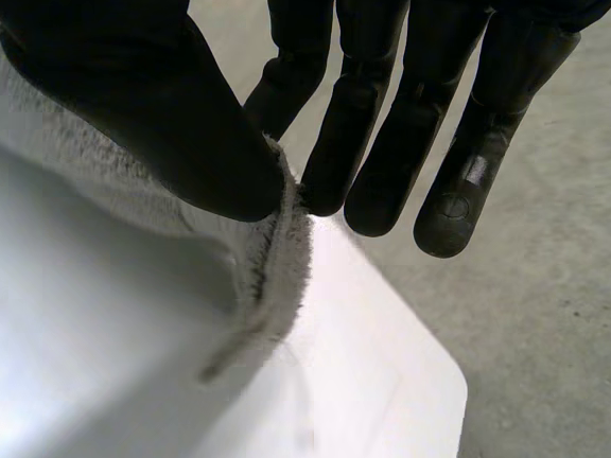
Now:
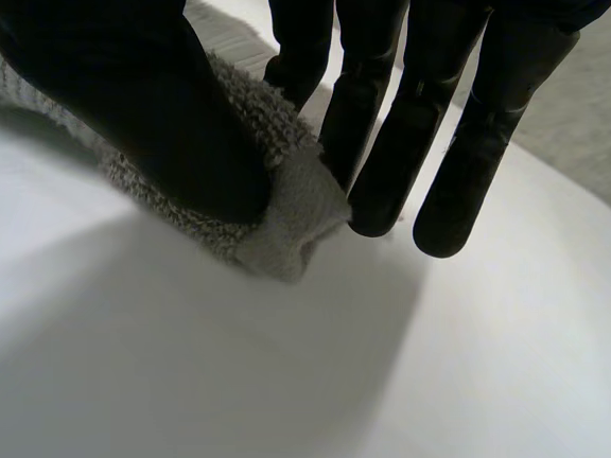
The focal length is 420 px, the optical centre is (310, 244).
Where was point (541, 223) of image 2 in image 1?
[385, 398]
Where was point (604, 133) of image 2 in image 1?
[471, 325]
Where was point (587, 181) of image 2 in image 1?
[456, 353]
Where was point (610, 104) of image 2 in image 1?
[478, 308]
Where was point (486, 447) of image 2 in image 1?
out of view
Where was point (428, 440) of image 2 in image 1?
out of view
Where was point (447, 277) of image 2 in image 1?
[285, 445]
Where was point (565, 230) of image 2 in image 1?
[402, 404]
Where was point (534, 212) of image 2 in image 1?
[385, 387]
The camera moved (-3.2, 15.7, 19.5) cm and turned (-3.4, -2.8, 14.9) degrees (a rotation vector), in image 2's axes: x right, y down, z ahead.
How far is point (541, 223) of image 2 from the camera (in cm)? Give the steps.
Match in image 1: (385, 398)
Lens distortion: small
Corrected for the turn = (385, 398) rotated by (3.4, 2.8, -14.9) degrees = (438, 345)
Disparity in y = 345 - 223 = 122 px
Pixels from centre = 345 - 244 = 101 px
Depth = (focal length × move down - pixels from centre × move ahead) / disparity = (420 × 15.7 - 101 × 19.5) / 122 = (6594 - 1969.5) / 122 = 4624.5 / 122 = 37.9 cm
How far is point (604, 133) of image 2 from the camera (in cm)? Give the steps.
Match in image 1: (471, 325)
Lens distortion: small
Corrected for the turn = (471, 325) rotated by (3.4, 2.8, -14.9) degrees = (506, 254)
Disparity in y = 254 - 133 = 121 px
Pixels from centre = 254 - 244 = 10 px
Depth = (focal length × move down - pixels from centre × move ahead) / disparity = (420 × 15.7 - 10 × 19.5) / 121 = (6594 - 195) / 121 = 6399 / 121 = 52.9 cm
